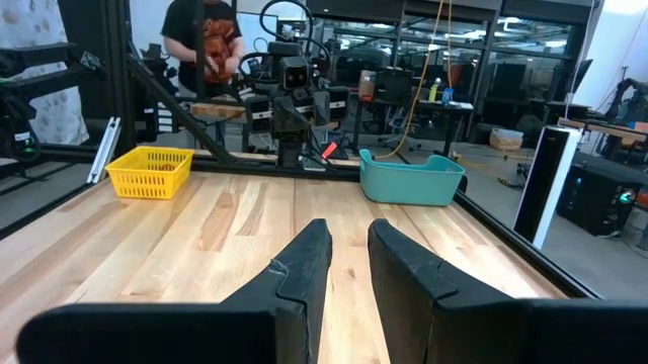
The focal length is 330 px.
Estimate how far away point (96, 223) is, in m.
0.475
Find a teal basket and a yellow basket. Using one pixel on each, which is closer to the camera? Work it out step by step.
Teal basket: pixel (397, 183), depth ≈ 64.2 cm
Yellow basket: pixel (149, 171), depth ≈ 54.7 cm
Comparison: 54.7 < 64.2
Closer: yellow basket
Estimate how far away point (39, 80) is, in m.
0.627
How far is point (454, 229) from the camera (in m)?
0.581
